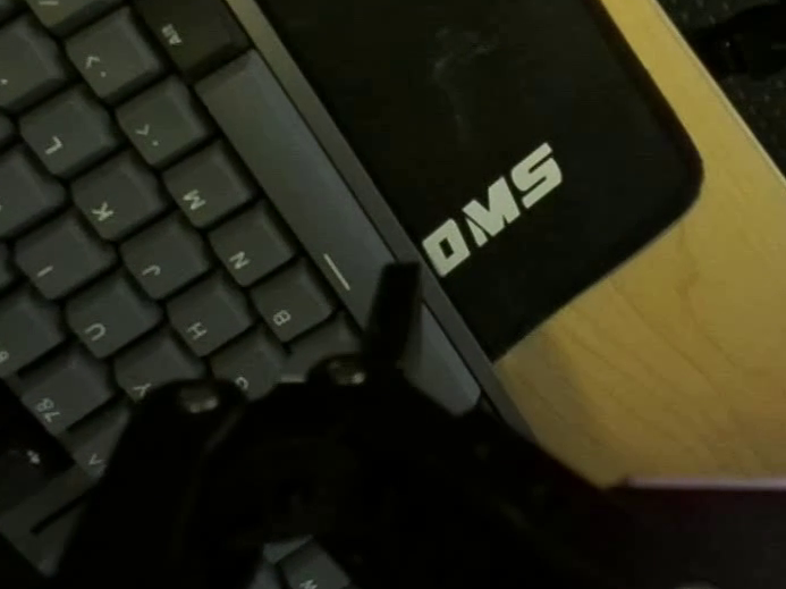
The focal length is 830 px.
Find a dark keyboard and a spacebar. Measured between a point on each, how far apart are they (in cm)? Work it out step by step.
Dark keyboard: pixel (58, 184), depth ~ 20.1 cm
Spacebar: pixel (282, 168), depth ~ 21.1 cm
Offset across the image ~ 5.1 cm
Depth offset = 21.1 - 20.1 = 1.0 cm
Straight-line distance = sqrt(offset across the image**2 + depth offset**2) = sqrt(5.1**2 + 1.0**2) = 5.2 cm
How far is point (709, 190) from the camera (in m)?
0.269
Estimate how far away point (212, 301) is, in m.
0.211
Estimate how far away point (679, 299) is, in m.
0.278
